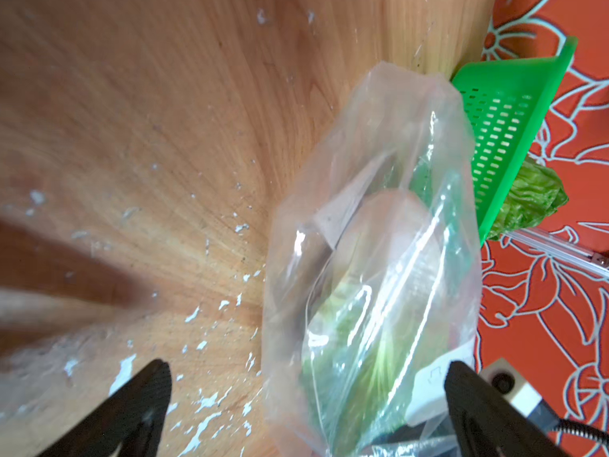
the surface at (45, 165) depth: 7 centimetres.
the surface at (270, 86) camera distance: 11 centimetres.
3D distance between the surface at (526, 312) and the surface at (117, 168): 86 centimetres.
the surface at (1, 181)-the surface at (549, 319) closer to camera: The surface at (1, 181).
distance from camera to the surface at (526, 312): 65 centimetres.
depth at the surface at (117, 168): 8 centimetres.
